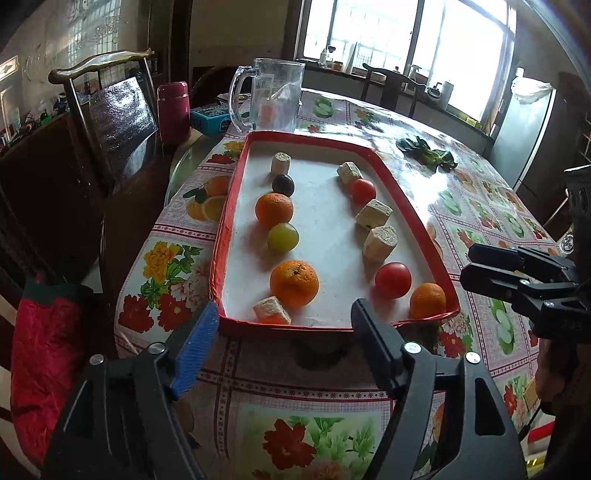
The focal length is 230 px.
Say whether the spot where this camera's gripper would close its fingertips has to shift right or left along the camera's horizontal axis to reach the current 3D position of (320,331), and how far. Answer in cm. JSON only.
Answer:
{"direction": "right", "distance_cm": 2.2}

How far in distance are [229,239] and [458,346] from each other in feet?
0.79

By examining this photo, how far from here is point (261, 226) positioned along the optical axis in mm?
224

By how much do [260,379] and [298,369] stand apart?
2.7cm

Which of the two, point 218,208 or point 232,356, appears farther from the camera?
point 218,208

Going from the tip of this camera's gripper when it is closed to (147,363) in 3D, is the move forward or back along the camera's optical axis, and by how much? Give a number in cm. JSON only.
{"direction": "back", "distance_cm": 7.0}

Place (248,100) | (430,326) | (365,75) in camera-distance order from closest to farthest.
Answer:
1. (430,326)
2. (248,100)
3. (365,75)

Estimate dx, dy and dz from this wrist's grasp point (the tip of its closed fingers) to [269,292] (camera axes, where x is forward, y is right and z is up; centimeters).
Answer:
(4.6, -1.1, -0.5)

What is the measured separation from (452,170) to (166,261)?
0.61 m

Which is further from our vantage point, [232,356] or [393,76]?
[393,76]

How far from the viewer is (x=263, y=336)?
0.484 feet

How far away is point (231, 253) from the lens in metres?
0.19

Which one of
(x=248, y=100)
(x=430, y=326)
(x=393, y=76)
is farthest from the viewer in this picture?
(x=393, y=76)

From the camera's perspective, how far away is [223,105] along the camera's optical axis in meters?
0.42

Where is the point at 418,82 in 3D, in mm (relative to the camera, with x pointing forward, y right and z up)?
(1173, 1013, 1210)

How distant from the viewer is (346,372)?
0.14m

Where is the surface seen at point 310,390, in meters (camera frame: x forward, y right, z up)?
(0.130, 0.018, -0.100)

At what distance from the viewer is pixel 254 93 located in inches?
11.58

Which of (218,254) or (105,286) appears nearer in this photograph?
(218,254)

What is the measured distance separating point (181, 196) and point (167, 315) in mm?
146

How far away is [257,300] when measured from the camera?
0.557 feet

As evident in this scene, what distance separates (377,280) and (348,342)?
0.06m

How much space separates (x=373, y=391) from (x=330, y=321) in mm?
67

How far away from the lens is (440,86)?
3.727ft

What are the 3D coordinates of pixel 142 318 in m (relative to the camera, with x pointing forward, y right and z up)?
(0.152, -0.116, -0.062)

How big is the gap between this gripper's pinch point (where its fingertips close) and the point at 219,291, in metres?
0.05

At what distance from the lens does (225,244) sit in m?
0.18
